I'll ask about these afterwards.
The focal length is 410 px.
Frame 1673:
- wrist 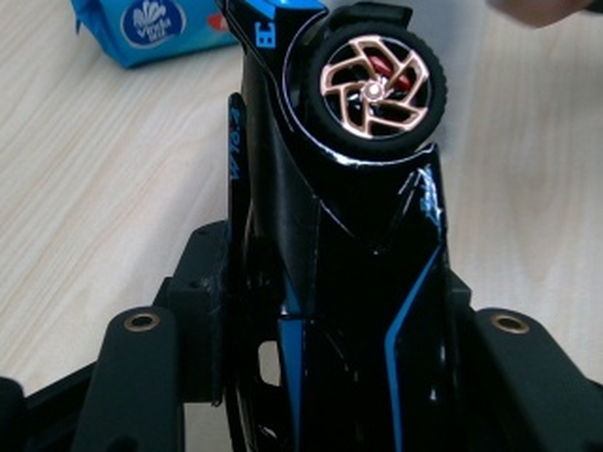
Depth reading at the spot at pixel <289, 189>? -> 0.073 m
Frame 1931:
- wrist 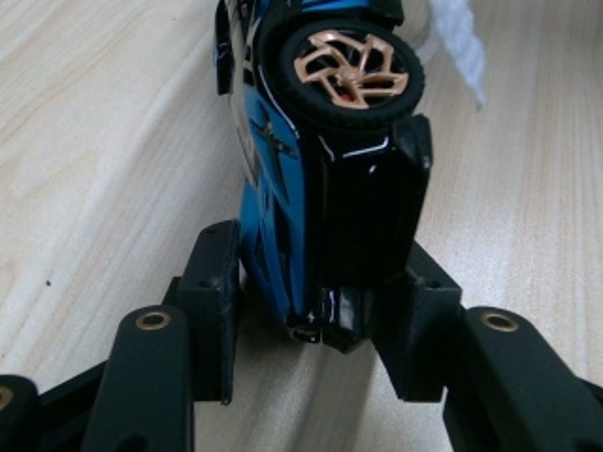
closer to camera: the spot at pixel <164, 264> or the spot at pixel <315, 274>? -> the spot at pixel <315, 274>
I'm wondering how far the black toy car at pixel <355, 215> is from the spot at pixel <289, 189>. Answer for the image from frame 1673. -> 0.012 m
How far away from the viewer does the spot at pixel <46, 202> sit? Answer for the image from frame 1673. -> 0.201 m
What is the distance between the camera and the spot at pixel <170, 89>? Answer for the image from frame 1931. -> 0.141 m
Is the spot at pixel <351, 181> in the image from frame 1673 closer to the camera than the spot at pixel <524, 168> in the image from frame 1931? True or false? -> true
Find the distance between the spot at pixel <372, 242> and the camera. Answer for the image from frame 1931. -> 0.071 m
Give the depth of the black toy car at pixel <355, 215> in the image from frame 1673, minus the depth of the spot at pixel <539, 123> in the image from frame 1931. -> -0.079 m
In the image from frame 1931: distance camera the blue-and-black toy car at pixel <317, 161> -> 0.065 m
